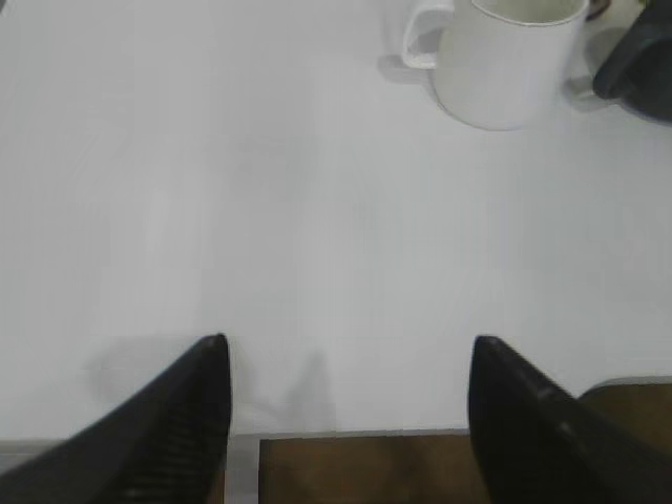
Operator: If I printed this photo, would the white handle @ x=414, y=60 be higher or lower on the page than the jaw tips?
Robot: higher
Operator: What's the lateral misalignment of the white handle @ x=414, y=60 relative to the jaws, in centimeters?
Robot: right 5.4 centimeters
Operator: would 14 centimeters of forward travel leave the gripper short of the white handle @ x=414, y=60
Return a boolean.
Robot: true
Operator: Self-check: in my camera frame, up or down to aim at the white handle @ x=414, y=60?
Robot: up
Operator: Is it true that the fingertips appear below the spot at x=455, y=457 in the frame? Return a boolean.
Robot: false
